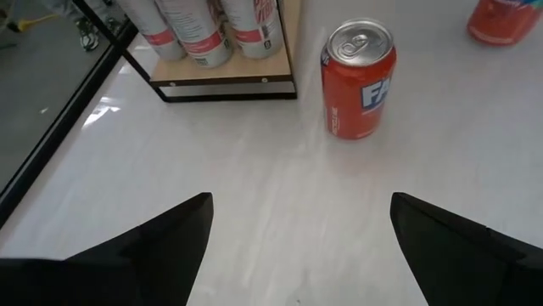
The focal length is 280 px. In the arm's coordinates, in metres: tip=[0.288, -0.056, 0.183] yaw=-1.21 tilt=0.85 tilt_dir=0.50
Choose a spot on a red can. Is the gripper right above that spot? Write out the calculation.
Red can: pixel (504, 19)
Where the gripper would land: (314, 263)
Error right in the image ≈ 0.229 m
Error up in the image ≈ 0.244 m
Image right, in the arm's axes = (cos(yaw), sin(yaw)) = (cos(-1.21), sin(-1.21)) = (0.353, -0.936)
Image up, in the arm's axes = (-sin(yaw), cos(yaw)) = (0.936, 0.353)
Move = error right × image right + error up × image up = 0.229 × (0.353, -0.936) + 0.244 × (0.936, 0.353) = (0.309, -0.128) m
Target = tip + move = (0.288, -0.056) + (0.309, -0.128) = (0.597, -0.184) m
Length of the move = √(0.309² + (-0.128)²) = 0.334 m
Lined up (within 0.02 m)? 0.334 ≥ 0.02, so no
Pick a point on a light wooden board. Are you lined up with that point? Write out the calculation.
Light wooden board: pixel (242, 67)
Where the gripper would land: (314, 263)
Error right in the image ≈ -0.073 m
Error up in the image ≈ 0.224 m
Image right, in the arm's axes = (cos(yaw), sin(yaw)) = (cos(-1.21), sin(-1.21)) = (0.353, -0.936)
Image up, in the arm's axes = (-sin(yaw), cos(yaw)) = (0.936, 0.353)
Move = error right × image right + error up × image up = -0.073 × (0.353, -0.936) + 0.224 × (0.936, 0.353) = (0.184, 0.147) m
Target = tip + move = (0.288, -0.056) + (0.184, 0.147) = (0.472, 0.091) m
Length of the move = √(0.184² + 0.147²) = 0.236 m
Lined up (within 0.02 m)? 0.236 ≥ 0.02, so no
